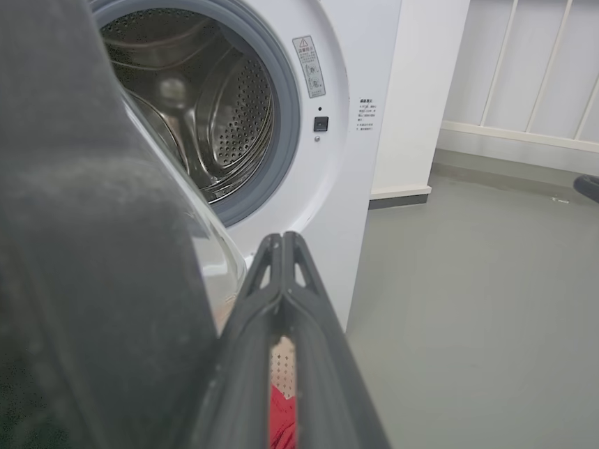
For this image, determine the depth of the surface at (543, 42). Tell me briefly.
About 150 centimetres from the camera.
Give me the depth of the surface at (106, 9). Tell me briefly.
The camera is 37 centimetres from the surface at (106, 9).
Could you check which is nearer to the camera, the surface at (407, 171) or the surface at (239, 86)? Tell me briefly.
Should be the surface at (239, 86).
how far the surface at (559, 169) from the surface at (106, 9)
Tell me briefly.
I'd say 197 centimetres.
